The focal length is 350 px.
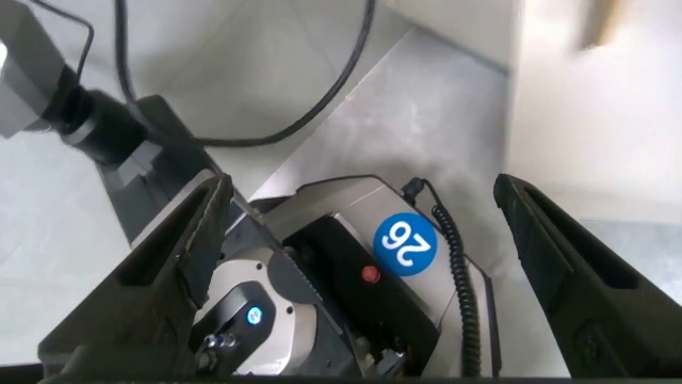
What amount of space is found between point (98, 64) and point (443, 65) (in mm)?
734

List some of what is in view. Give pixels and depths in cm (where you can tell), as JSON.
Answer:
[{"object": "coiled black cable", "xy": [459, 270]}, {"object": "round blue sticker", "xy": [406, 240], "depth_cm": 52.5}]

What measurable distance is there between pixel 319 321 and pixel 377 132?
2.053ft

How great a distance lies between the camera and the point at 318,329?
1.186ft

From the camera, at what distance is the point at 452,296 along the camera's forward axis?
1.614ft

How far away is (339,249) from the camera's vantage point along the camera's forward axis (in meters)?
0.561

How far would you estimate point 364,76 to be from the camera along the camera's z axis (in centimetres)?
94.6

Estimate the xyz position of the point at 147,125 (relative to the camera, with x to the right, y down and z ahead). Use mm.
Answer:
(-262, -89, 469)

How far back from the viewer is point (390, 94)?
91.5 centimetres

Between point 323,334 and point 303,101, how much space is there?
2.101 ft

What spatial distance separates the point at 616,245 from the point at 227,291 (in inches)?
26.60

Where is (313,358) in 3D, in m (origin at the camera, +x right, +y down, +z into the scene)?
(-0.027, 0.174, 0.357)

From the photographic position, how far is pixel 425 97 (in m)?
0.871

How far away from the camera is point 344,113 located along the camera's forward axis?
961 mm

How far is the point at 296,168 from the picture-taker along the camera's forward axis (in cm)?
99.2

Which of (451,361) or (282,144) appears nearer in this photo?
(451,361)

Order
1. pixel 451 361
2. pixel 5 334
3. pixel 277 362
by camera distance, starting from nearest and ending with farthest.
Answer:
1. pixel 277 362
2. pixel 451 361
3. pixel 5 334

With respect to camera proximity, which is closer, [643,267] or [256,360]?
[256,360]
